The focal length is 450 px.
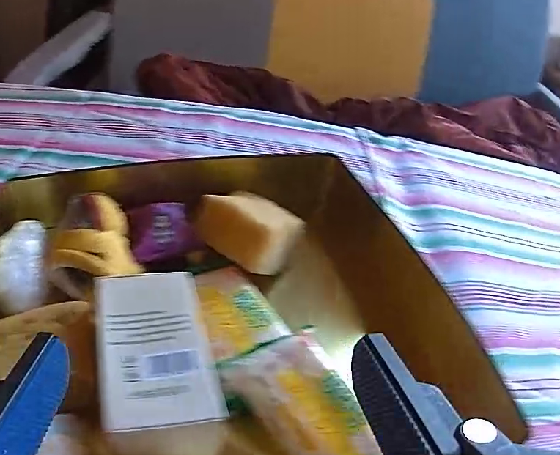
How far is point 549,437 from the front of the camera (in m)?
0.250

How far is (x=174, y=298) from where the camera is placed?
0.748 ft

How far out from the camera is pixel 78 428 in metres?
0.178

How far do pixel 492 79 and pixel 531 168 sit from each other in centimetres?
55.4

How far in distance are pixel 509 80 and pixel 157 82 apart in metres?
0.925

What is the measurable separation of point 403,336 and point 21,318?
9.76 inches

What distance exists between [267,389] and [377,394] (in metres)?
0.122

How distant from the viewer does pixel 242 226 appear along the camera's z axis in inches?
11.97

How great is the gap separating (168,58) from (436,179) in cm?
38.7

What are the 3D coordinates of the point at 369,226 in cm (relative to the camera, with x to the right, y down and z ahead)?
(6.8, -0.1, 34.1)

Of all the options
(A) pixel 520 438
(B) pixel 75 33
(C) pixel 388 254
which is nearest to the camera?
(A) pixel 520 438

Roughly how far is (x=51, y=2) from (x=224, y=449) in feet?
3.808

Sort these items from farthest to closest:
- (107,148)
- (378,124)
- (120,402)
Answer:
(378,124) > (107,148) > (120,402)

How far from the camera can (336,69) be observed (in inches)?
39.65

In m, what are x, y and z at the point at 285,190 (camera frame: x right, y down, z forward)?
(0.005, -0.031, 0.387)

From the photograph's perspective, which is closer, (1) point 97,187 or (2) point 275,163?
(1) point 97,187

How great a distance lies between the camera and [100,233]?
274 millimetres

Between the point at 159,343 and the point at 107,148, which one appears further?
the point at 107,148

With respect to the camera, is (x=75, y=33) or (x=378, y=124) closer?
(x=378, y=124)

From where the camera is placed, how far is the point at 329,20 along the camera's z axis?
0.954 metres

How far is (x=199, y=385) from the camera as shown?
18.9 centimetres

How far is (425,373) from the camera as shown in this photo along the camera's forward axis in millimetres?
280

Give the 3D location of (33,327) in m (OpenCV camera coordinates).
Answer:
(-0.135, 0.057, 0.219)
